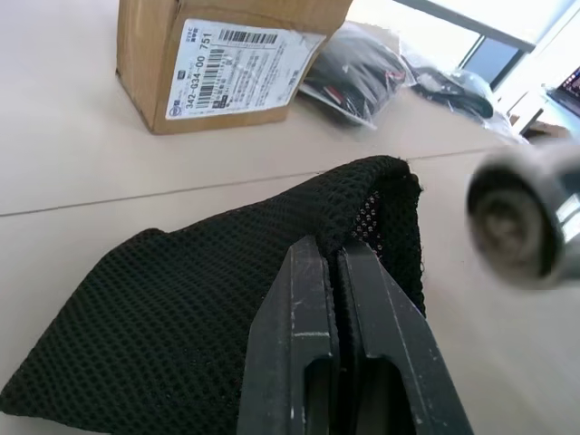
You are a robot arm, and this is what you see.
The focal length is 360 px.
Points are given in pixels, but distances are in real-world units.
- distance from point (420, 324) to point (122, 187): 189 mm
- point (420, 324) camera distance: 64 mm
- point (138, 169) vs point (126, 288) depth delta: 72 mm
